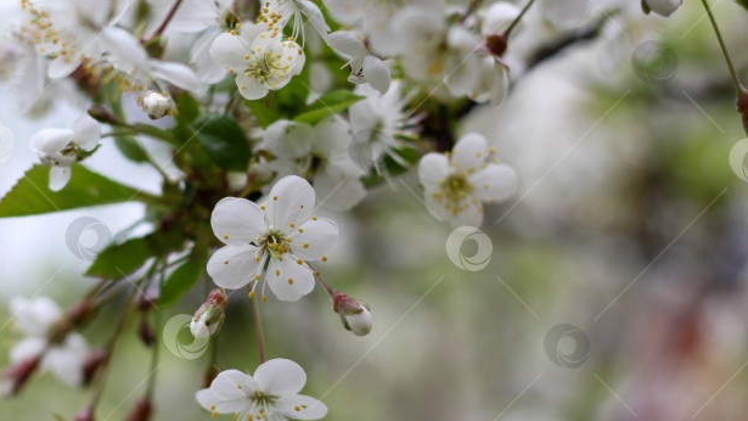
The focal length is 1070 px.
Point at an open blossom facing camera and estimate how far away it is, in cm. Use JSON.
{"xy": [271, 240], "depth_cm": 21.2}
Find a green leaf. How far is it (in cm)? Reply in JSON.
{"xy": [63, 198], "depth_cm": 23.1}
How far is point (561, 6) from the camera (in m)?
0.19
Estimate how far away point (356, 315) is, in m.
0.21
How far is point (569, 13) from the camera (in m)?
0.19
